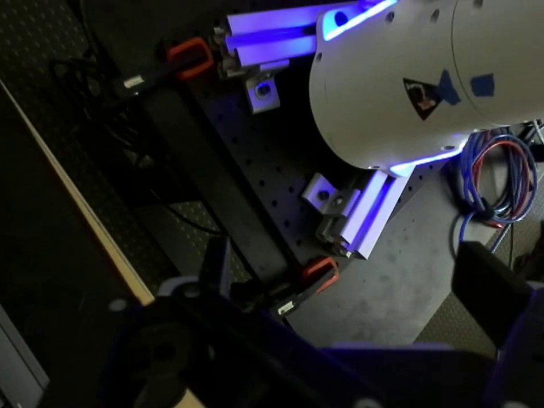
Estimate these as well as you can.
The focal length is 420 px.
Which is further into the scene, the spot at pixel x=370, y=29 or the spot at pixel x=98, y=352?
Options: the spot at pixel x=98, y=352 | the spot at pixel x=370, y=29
the spot at pixel x=370, y=29
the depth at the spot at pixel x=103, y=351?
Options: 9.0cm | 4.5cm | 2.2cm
9.0cm
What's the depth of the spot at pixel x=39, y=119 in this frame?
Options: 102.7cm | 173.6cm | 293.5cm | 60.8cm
102.7cm
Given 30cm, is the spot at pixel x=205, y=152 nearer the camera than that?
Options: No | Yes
No
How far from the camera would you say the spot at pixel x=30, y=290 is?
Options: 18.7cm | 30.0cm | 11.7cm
30.0cm
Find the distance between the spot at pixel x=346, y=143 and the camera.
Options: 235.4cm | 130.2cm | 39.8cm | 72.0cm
39.8cm
